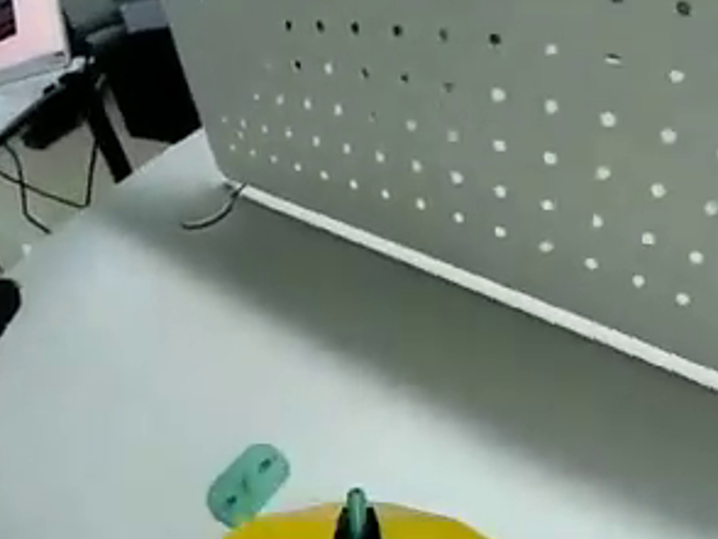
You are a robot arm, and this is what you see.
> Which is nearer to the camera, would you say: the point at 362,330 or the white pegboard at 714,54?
The white pegboard at 714,54
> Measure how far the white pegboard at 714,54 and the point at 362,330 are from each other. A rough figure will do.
~23 cm
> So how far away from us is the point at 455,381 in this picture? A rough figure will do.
~26 cm
